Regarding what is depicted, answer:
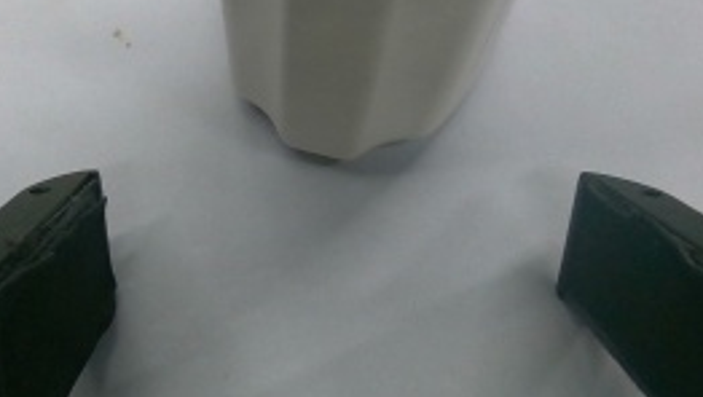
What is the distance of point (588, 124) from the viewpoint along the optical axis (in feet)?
0.41

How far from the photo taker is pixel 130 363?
96 mm

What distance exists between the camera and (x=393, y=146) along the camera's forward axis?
11.9 centimetres

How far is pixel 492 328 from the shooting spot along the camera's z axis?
0.345 feet

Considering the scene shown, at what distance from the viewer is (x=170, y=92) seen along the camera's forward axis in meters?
0.12

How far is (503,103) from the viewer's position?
0.415ft

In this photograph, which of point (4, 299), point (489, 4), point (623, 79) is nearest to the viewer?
point (4, 299)

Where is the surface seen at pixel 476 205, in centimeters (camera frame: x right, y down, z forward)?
(2.4, 0.1, 11.5)

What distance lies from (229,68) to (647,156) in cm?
8.8

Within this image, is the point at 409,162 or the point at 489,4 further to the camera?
the point at 409,162

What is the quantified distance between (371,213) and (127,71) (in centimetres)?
6.0

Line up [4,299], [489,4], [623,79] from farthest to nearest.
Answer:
1. [623,79]
2. [489,4]
3. [4,299]

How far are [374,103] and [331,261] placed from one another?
1.17 inches

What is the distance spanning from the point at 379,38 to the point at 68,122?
0.223ft

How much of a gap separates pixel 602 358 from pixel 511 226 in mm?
28

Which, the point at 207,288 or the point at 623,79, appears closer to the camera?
the point at 207,288

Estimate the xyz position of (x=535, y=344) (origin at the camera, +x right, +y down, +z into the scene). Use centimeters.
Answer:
(3.2, 2.6, 10.5)

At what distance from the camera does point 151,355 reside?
97mm

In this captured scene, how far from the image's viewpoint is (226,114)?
0.391 feet

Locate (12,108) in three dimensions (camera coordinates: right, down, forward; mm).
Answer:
(-70, -19, 115)

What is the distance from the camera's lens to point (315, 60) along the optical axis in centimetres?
9.3

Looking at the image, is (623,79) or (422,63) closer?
(422,63)
